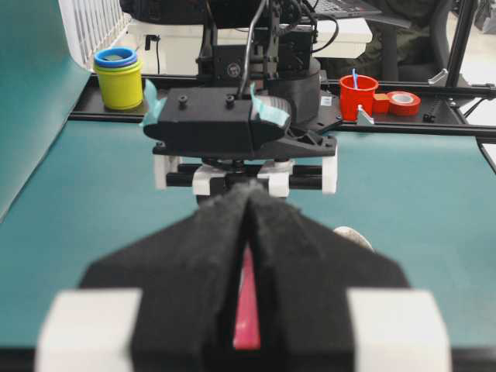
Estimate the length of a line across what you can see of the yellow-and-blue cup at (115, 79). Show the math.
Actual size ~ 7.2 cm
Edge pixels: (98, 82), (141, 75)
Size in the image = sqrt((141 - 98)**2 + (82 - 75)**2) = 44 px
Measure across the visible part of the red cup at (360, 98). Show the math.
Actual size ~ 5.2 cm
Edge pixels: (340, 98), (373, 98)
Size in the image = 373 - 340 = 33 px
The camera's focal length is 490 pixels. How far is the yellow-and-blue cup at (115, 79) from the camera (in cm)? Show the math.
Depth = focal length * actual size / size in the image = 490 * 7.2 / 44 = 80.2 cm
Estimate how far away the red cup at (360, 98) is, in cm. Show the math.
Depth = focal length * actual size / size in the image = 490 * 5.2 / 33 = 77.2 cm
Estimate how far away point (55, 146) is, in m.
0.731
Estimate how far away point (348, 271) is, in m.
0.066
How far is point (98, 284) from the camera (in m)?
0.064
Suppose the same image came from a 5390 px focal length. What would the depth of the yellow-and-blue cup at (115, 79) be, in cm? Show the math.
Depth = focal length * actual size / size in the image = 5390 * 7.2 / 44 = 882.0 cm
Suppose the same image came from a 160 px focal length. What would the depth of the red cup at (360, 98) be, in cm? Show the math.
Depth = focal length * actual size / size in the image = 160 * 5.2 / 33 = 25.2 cm
